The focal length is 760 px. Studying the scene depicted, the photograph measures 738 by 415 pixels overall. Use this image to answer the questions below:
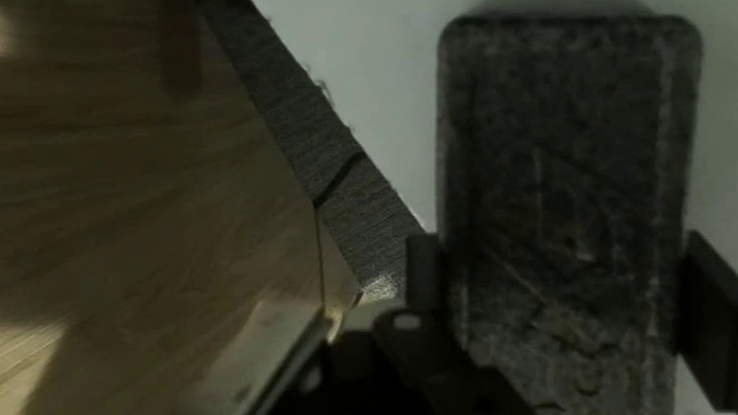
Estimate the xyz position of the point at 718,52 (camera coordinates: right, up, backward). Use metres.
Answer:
(0.077, 0.034, -0.162)

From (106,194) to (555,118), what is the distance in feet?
1.661

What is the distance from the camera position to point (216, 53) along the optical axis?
0.972 m

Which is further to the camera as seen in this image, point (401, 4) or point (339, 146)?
point (339, 146)

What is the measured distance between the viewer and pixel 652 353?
0.147m

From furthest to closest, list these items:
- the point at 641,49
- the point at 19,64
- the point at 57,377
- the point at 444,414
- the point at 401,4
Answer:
the point at 19,64 > the point at 57,377 > the point at 401,4 > the point at 641,49 > the point at 444,414

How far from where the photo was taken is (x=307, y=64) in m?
0.180

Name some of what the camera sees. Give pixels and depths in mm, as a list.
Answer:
- dark block (568,180): 146 mm
- dark grey strip (250,77): 1003 mm

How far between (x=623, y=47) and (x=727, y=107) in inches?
1.65

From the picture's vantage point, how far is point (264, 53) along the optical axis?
0.991 meters

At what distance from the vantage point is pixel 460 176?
0.153 meters

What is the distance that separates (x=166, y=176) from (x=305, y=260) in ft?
0.850

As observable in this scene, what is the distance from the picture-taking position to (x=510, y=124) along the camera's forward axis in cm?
14.8

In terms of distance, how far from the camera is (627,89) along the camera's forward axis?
0.139 m

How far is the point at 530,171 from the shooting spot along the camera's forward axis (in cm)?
14.8

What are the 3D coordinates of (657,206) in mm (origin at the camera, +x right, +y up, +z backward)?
(55, 0, -141)

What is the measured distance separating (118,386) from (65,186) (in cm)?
14.8

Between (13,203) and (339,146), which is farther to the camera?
(339,146)
